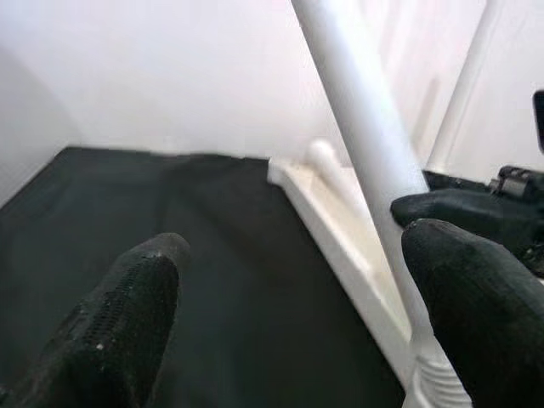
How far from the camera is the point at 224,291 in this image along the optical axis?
32.2 cm

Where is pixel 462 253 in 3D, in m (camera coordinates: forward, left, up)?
(0.075, -0.041, -0.011)

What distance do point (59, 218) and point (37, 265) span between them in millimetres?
93

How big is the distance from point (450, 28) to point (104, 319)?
2.800ft

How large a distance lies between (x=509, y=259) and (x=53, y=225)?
16.69 inches

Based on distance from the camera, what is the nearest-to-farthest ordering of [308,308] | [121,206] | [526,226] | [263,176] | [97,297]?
1. [97,297]
2. [526,226]
3. [308,308]
4. [121,206]
5. [263,176]

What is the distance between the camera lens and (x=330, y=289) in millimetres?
347

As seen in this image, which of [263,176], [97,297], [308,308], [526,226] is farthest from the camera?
[263,176]

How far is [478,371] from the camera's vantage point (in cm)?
6.7

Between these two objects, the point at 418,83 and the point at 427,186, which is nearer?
the point at 427,186

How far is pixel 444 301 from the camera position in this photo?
7.7 centimetres

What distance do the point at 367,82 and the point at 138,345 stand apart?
0.640 ft

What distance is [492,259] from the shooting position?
70mm

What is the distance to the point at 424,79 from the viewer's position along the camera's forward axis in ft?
2.44

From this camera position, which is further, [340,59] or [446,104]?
[446,104]

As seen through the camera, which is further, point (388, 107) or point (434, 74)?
point (434, 74)

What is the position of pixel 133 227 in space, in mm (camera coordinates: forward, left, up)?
(400, 165, -29)

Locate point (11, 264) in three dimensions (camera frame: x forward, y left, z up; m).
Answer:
(0.311, 0.239, -0.056)

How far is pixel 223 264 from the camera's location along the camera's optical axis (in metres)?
0.36

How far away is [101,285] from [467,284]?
0.251ft

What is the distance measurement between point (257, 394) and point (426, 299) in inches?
7.28

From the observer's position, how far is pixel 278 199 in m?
0.54

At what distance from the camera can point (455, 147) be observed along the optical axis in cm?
80.2
